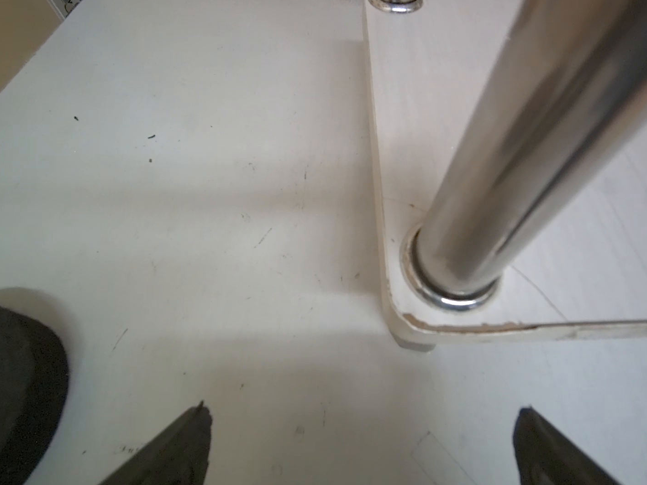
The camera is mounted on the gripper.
Prompt: Which way and how far, horizontally and vertically, to line the fingers up with the black tape roll at x=5, y=353?
Response: Left by 14.0 cm and up by 0.0 cm

Prompt: tcp to the black tape roll at x=5, y=353 along the approach axis, how far
Response: ~2.8 cm

